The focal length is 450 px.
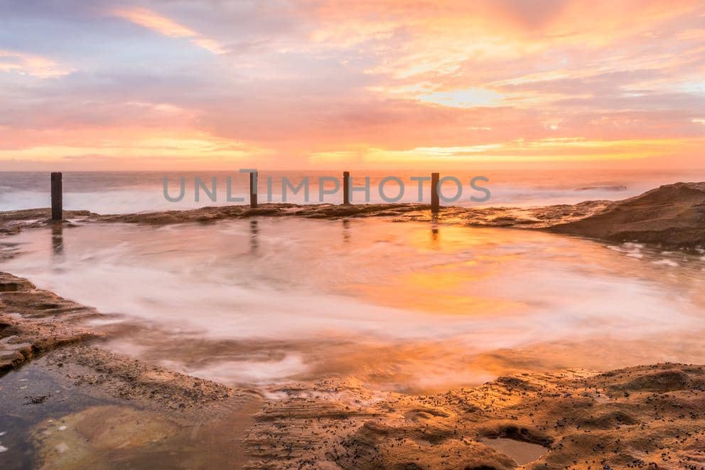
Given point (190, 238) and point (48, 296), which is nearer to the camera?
point (48, 296)

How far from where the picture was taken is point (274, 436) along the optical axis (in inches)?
144

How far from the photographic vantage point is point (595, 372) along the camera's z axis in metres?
5.11

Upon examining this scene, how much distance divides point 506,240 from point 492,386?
1089 centimetres

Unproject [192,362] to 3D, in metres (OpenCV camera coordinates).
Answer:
(-1.91, 1.47, 5.38)

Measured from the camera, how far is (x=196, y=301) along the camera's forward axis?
816cm

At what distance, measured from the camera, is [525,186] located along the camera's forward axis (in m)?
59.8

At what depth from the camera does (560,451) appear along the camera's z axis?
3.25 meters

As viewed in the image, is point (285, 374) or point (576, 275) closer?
point (285, 374)

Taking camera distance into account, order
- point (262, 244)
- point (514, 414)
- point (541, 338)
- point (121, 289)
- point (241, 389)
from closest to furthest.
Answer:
point (514, 414) < point (241, 389) < point (541, 338) < point (121, 289) < point (262, 244)

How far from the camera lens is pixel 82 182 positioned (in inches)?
2842

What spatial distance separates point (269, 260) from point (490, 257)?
231 inches

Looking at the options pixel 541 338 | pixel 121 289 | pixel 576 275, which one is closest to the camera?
pixel 541 338

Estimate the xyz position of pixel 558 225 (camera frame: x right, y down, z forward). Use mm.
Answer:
(6999, -407, 16134)

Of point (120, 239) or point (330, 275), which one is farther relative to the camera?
point (120, 239)

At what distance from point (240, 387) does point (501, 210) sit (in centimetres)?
1754

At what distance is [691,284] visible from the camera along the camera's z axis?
949cm

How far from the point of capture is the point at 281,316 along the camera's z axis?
754cm

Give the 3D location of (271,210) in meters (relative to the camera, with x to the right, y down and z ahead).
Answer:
(-3.90, -1.21, 21.13)

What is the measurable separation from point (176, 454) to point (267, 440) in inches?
26.0

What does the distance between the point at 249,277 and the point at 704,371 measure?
8.00 m

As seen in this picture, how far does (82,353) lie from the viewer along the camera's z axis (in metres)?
5.21

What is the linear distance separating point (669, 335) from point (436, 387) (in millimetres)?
3945
